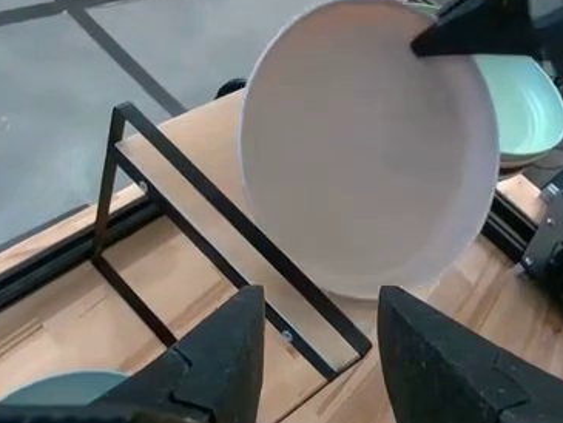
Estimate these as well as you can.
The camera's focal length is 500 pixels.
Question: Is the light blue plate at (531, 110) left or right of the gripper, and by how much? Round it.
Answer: 0.21 metres right

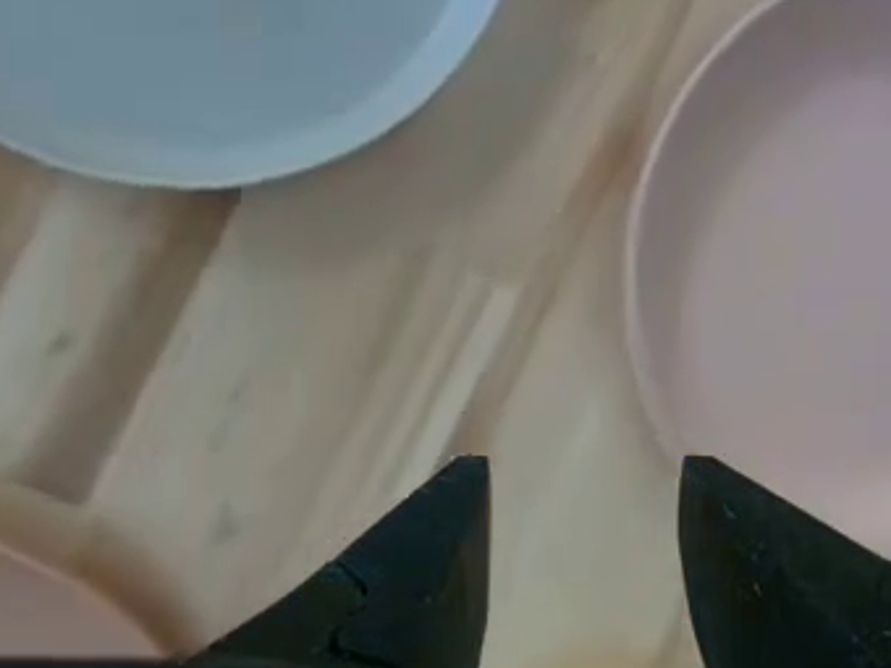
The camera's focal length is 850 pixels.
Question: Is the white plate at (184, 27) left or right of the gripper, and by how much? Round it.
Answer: 0.10 metres left

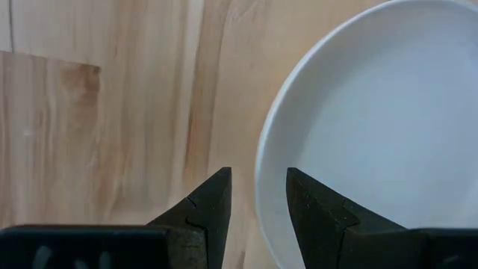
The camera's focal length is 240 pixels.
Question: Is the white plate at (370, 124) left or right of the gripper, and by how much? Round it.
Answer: 0.07 metres right

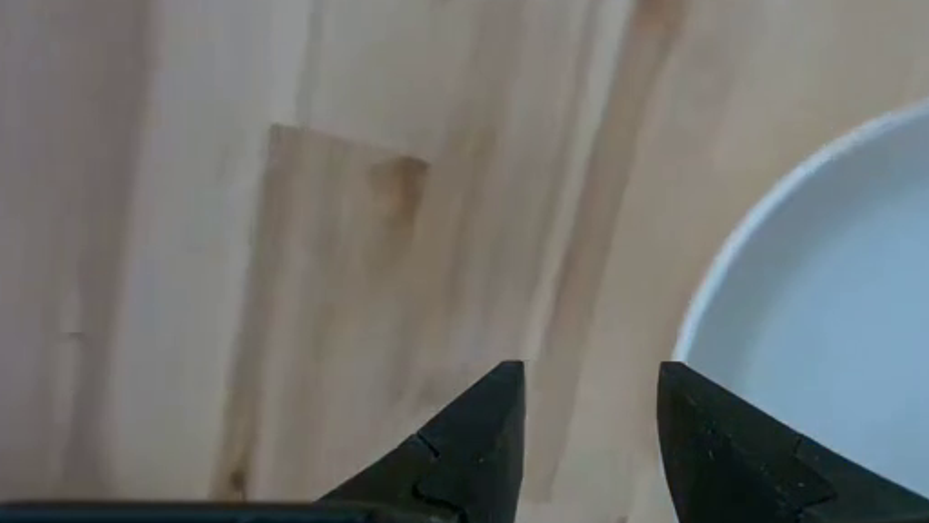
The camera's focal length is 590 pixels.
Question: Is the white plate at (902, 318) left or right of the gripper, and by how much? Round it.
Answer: 0.11 metres right

